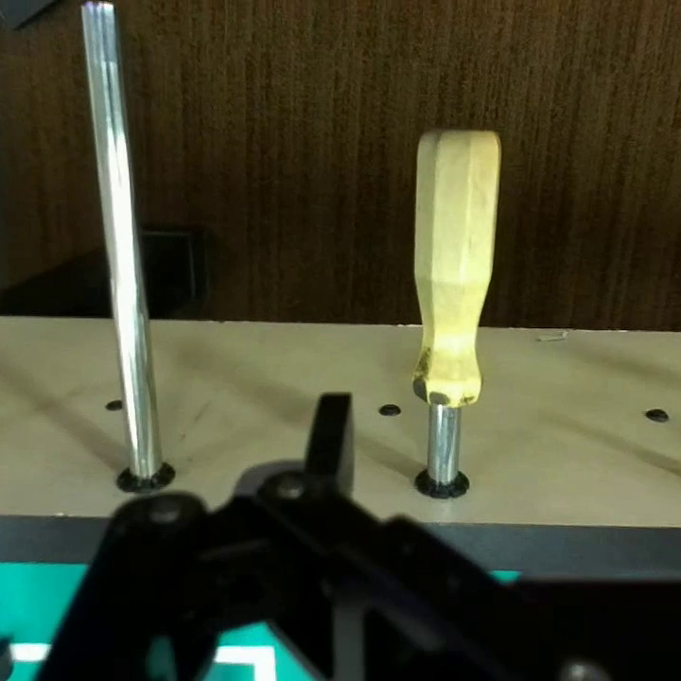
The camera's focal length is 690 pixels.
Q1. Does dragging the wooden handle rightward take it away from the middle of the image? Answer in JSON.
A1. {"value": "yes"}

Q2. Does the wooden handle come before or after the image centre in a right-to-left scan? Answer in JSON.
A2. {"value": "before"}

